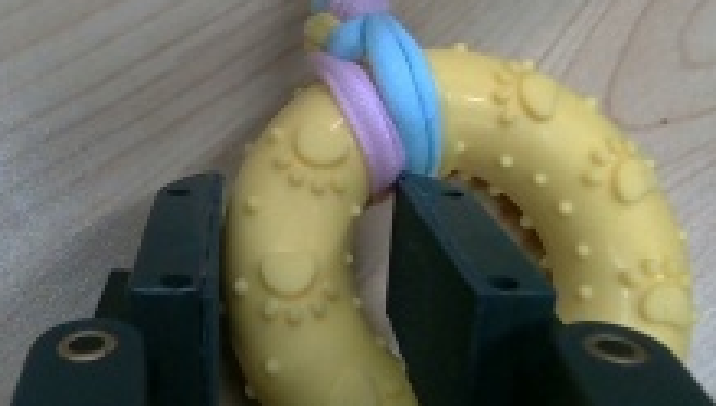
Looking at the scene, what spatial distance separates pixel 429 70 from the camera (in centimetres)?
9.5

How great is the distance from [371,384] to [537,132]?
1.58 inches

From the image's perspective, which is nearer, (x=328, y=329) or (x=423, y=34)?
(x=328, y=329)

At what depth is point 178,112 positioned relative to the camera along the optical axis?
0.119 metres

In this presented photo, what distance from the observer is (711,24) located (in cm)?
15.5

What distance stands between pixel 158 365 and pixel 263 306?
0.049ft

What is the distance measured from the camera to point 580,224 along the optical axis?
9.8 centimetres

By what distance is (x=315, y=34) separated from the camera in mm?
101

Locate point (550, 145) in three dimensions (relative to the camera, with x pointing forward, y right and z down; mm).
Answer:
(98, 25, -8)

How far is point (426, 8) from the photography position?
5.46 inches

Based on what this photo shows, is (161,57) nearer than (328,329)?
No

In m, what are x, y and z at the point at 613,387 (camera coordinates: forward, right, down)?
(0.066, 0.022, 0.016)

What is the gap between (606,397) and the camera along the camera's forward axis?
0.213ft

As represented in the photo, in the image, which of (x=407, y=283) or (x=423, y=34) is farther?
(x=423, y=34)

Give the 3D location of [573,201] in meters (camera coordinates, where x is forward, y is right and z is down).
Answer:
(0.098, 0.027, 0.000)

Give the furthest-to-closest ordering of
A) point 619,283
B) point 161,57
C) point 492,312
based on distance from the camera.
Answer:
point 161,57, point 619,283, point 492,312

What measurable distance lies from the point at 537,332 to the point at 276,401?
30mm

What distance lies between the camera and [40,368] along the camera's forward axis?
61mm

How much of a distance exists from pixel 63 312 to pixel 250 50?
56 millimetres

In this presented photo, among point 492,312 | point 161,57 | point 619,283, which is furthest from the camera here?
point 161,57

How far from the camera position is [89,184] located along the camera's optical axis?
0.112 m

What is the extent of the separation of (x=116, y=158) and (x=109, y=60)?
0.018 meters
